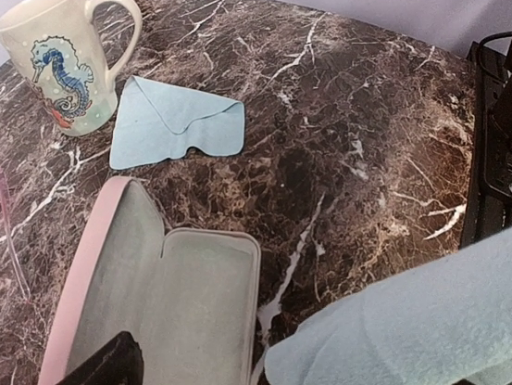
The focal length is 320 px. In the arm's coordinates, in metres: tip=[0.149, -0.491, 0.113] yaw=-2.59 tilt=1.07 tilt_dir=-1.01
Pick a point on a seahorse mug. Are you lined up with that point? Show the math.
Seahorse mug: at (60, 58)
Where the gripper would land if it went straight down: (261, 367)
Offset right in the image: about -0.161 m
Offset up in the image: about 0.202 m
Image right, in the arm's axes = (cos(yaw), sin(yaw)) = (cos(-2.59), sin(-2.59)) = (-0.852, -0.524)
Image up, in the arm's axes = (-sin(yaw), cos(yaw)) = (0.524, -0.852)
Move = offset right * image right + offset up * image up = -0.161 * (-0.852, -0.524) + 0.202 * (0.524, -0.852) = (0.243, -0.088) m
Goal = tip + move = (0.149, -0.491) + (0.243, -0.088) = (0.392, -0.579) m
Length of the move = sqrt(0.243^2 + (-0.088)^2) = 0.258 m
Lined up (within 0.02 m)? 0.258 >= 0.02, so no
